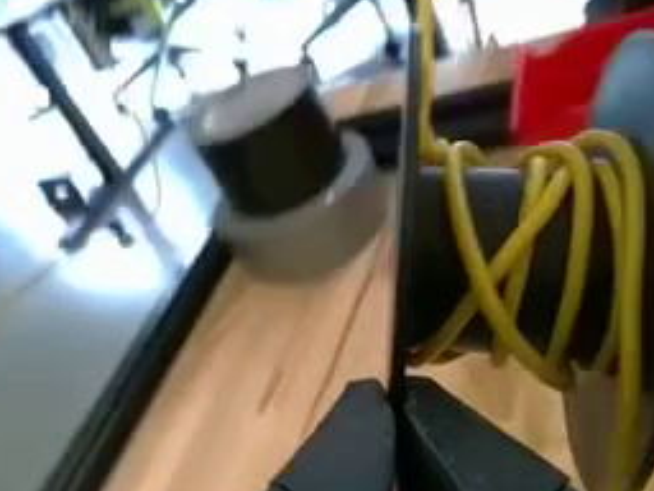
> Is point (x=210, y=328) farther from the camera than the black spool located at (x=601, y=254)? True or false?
True.
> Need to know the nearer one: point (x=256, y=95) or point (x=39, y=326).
Point (x=256, y=95).
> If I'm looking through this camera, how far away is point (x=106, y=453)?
Around 0.565 m.
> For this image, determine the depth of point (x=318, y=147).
Around 0.625 m.
